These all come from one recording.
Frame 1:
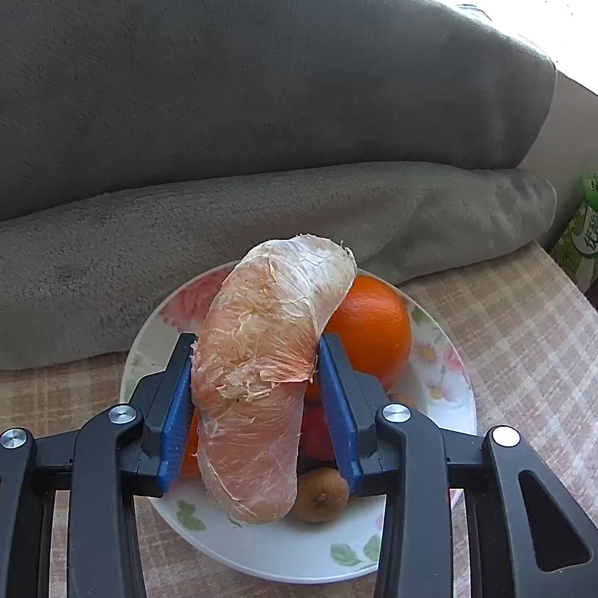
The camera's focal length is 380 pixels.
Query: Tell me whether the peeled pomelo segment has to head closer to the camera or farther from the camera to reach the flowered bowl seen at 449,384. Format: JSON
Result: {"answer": "farther"}
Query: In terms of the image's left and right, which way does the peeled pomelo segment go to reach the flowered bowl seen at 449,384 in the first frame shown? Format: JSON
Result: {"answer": "right"}
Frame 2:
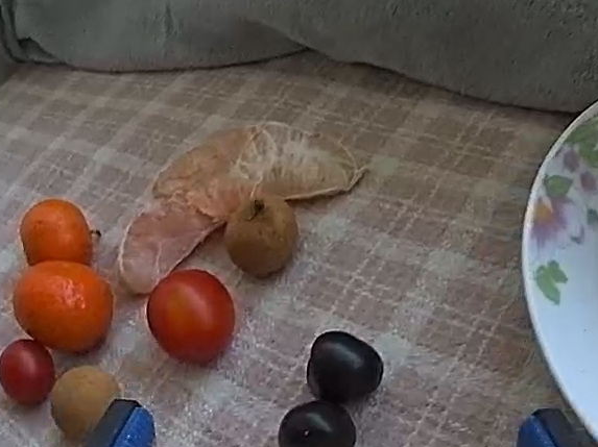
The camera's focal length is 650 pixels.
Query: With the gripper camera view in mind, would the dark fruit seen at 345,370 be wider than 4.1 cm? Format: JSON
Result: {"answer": false}
